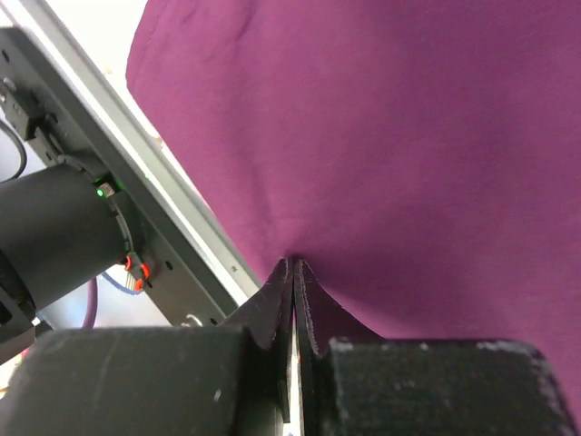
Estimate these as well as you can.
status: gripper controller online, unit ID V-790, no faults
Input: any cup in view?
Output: No, no cup in view.
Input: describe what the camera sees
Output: A dark gripper's jaws are at the bottom in front of a large maroon cloth, with a metal rail and a black cylindrical part with cables on the left.
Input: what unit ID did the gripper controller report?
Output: The gripper controller reported unit ID V-790.
Input: Tell me the distance from the viewpoint to the metal rail located at (155, 191). Tell me briefly.
Output: It's roughly 18.2 centimetres from the lens.
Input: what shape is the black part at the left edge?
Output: It's roughly cylindrical.
